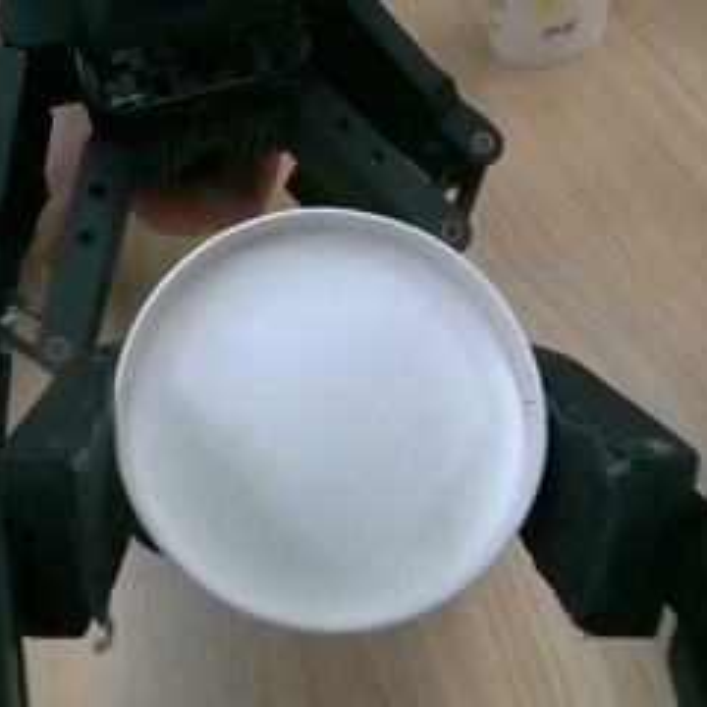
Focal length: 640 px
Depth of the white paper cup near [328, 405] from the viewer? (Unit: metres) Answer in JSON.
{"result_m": 0.081}
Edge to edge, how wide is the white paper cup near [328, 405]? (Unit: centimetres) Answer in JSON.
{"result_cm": 5.4}
